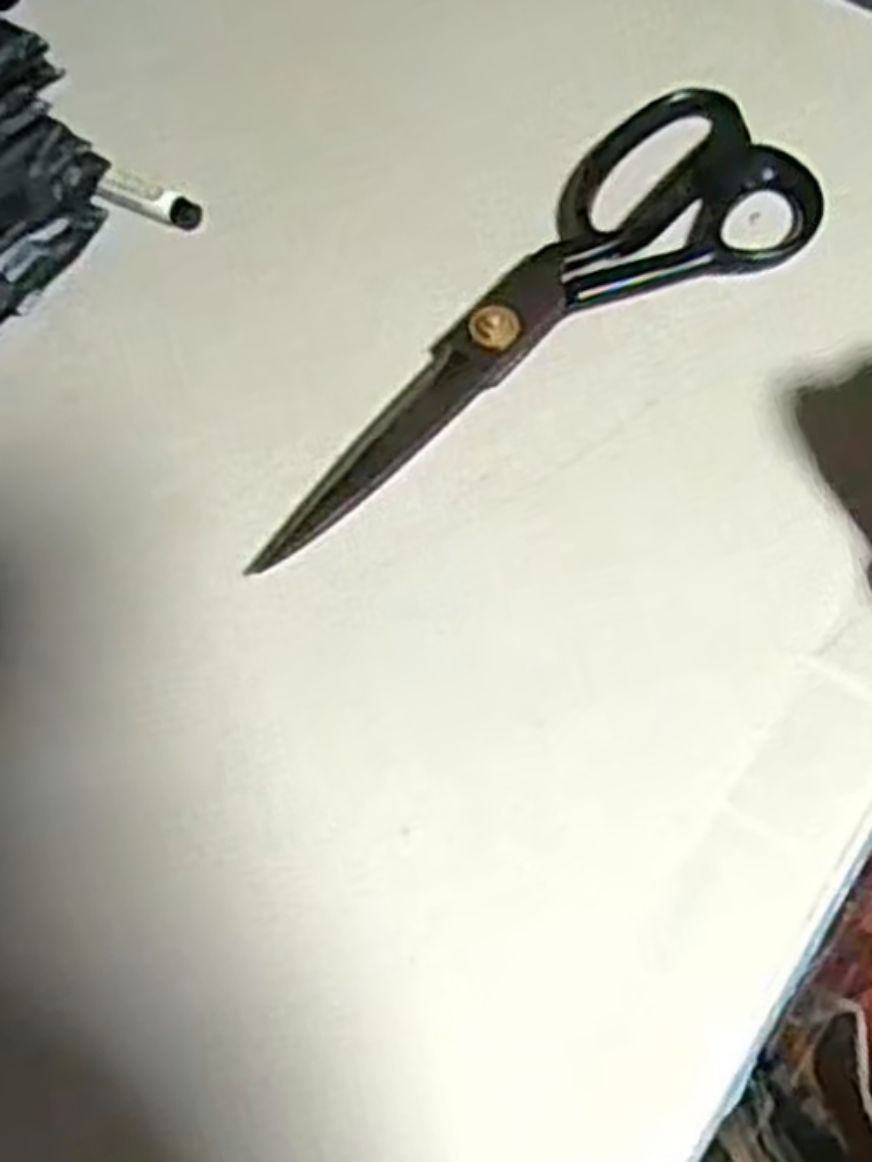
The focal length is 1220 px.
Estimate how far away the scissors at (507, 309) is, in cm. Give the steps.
Edge pixels: (249, 566), (821, 223)
Physical span parallel to the image plane ~ 22.4 cm
Span in pixels = sqrt((821 - 249)**2 + (566 - 223)**2) = 667 px
Distance from the camera = focal length * physical span / span in pixels = 1220 * 22.4 / 667 = 41.0 cm
